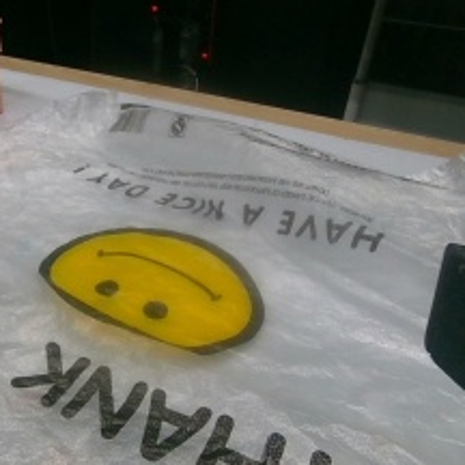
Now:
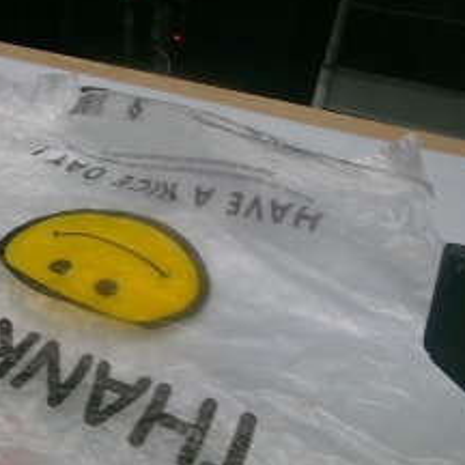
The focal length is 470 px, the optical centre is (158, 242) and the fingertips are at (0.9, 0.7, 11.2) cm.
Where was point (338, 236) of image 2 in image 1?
[401, 257]
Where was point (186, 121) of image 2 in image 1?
[232, 138]
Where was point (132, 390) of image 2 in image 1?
[191, 422]
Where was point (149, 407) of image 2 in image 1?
[210, 442]
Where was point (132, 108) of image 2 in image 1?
[175, 125]
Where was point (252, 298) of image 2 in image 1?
[310, 322]
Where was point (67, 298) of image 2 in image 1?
[117, 321]
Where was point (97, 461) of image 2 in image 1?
out of view
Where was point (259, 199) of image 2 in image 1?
[313, 218]
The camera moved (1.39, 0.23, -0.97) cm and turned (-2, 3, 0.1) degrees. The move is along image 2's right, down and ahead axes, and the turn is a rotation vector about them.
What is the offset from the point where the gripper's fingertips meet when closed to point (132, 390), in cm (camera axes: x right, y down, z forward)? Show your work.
Match in image 1: (191, 422)
Lens distortion: small
Without the rotation = (191, 422) rotated by (2, -3, -0.1) degrees = (166, 403)
Shift in x = 166 − 132 = 34 px
Pixels from centre = 166 − 158 = 8 px
Depth = (focal length × move right − pixels from centre × move ahead) ÷ shift = (470 × 1.39 − 8 × (-0.97)) ÷ 34 = (653.3 − (-7.76)) ÷ 34 = 661.06 ÷ 34 = 19.4 cm
Right of the camera = (x − centre x) × depth ÷ focal length = (132 − 158) × 19.4 ÷ 470 = -1.1 cm
Down from the camera = (y − centre y) × depth ÷ focal length = (390 − 242) × 19.4 ÷ 470 = 6.1 cm
Offset = (right, down, depth) − fingertips = (-1.1, 6.1, 19.4) − (0.9, 0.7, 11.2) = (-2.0, 5.4, 8.2) cm
If I closed now, would that point be between the fingertips? no
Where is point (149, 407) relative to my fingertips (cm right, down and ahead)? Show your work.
Match in image 1: (210, 442)
Lens distortion: small
Without the rotation = (210, 442) rotated by (2, -3, -0.1) degrees = (185, 422)
Shift in x = 185 − 149 = 36 px
Pixels from centre = 185 − 158 = 27 px
Depth = (focal length × move right − pixels from centre × move ahead) ÷ shift = (470 × 1.39 − 27 × (-0.97)) ÷ 36 = (653.3 − (-26.19)) ÷ 36 = 679.49 ÷ 36 = 18.9 cm
Right of the camera = (x − centre x) × depth ÷ focal length = (149 − 158) × 18.9 ÷ 470 = -0.4 cm
Down from the camera = (y − centre y) × depth ÷ focal length = (407 − 242) × 18.9 ÷ 470 = 6.6 cm
Offset = (right, down, depth) − fingertips = (-0.4, 6.6, 18.9) − (0.9, 0.7, 11.2) = (-1.3, 5.9, 7.7) cm
If I closed now, would that point be between the fingertips? no
